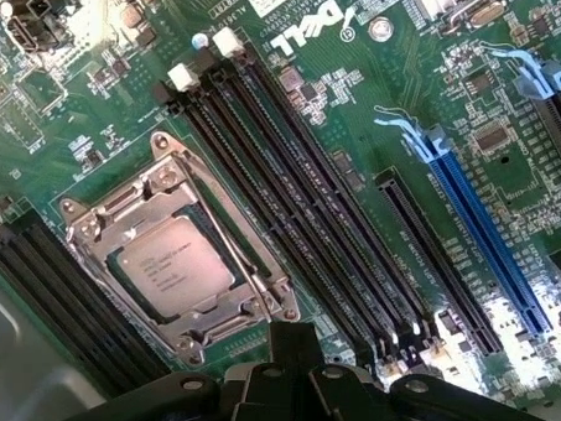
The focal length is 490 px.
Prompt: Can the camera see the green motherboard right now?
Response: yes

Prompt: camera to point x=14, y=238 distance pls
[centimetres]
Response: 21.4 cm

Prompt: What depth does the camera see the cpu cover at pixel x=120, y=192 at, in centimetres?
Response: 20.0 cm

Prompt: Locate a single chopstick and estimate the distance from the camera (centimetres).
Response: not in the image

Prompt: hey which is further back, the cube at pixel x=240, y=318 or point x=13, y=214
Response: not found

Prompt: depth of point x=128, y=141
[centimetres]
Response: 19.6 cm

